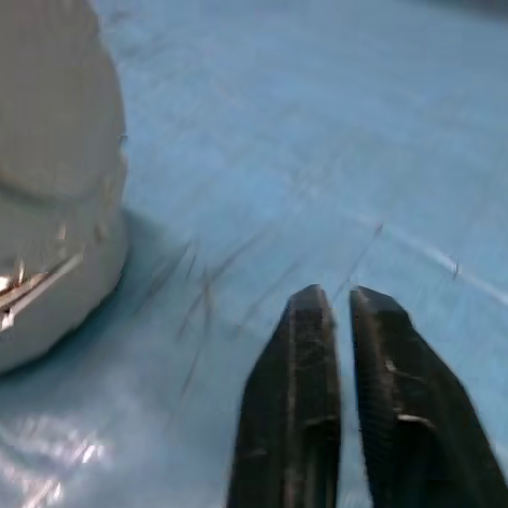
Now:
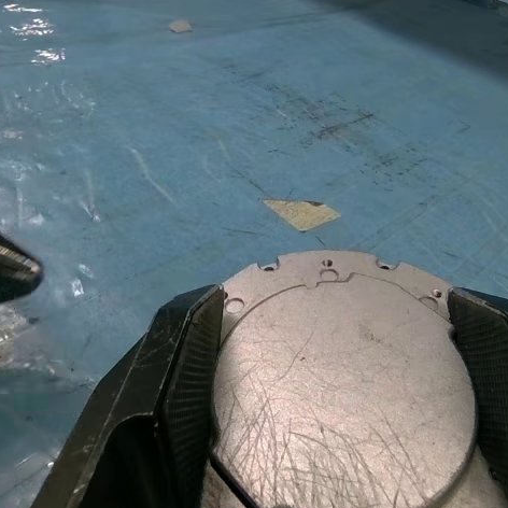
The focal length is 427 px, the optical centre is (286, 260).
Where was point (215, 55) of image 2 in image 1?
out of view
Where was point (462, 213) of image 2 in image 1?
[188, 84]
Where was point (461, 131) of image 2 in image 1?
[210, 15]
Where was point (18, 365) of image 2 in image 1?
out of view
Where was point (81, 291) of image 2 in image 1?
out of view
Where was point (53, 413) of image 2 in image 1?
out of view
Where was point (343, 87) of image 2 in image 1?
out of view
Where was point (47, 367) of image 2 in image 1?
out of view
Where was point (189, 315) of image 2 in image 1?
on the gripper
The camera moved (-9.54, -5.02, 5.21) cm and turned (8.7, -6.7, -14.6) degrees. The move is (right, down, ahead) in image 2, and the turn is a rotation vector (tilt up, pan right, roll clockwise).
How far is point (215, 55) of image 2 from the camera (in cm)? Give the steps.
In image 1: out of view, so can't triangulate
Depth ≈ 32.2 cm
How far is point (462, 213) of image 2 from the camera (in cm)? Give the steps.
In image 1: (188, 84)
Lens distortion: small
With the camera's turn undone = (188, 84) rotated by (-8.7, 6.7, 14.6) degrees = (279, 146)
Parallax in x = 279 − 462 = -183 px
Pixels from centre = 279 − 286 = -7 px
Depth = (focal length × move right − pixels from centre × move ahead) ÷ parallax = (427 × (-9.54) − (-7) × 5.21) ÷ (-183) = (-4073.58 − (-36.47)) ÷ (-183) = -4037.11 ÷ (-183) = 22.1 cm
